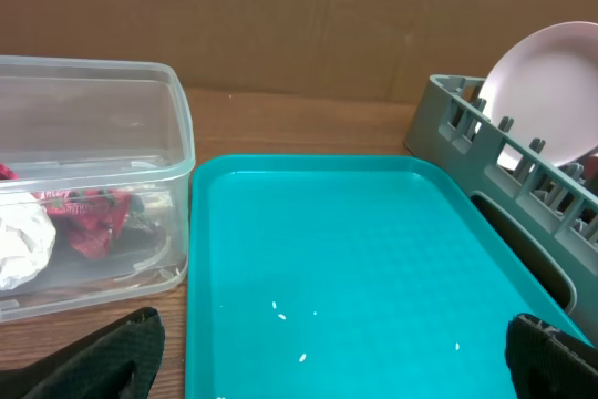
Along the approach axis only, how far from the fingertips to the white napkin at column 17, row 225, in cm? 12.2 cm
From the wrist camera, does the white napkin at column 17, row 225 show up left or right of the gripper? Left
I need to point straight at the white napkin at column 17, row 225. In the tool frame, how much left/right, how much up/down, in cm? 20.0 cm left, then 4.0 cm down
